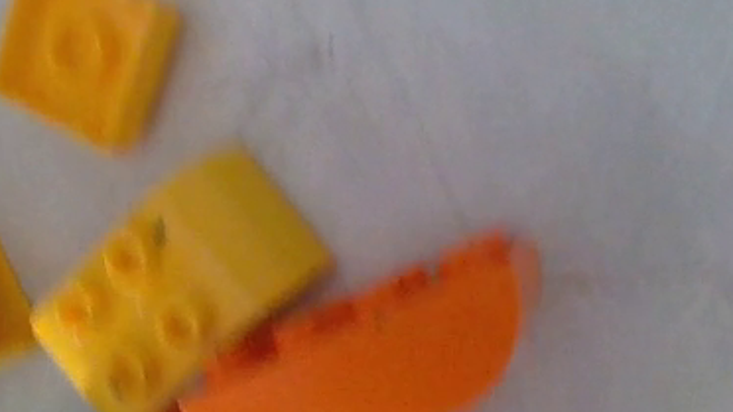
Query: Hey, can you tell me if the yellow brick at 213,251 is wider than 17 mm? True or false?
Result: true
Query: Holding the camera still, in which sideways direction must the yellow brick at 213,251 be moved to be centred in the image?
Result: right
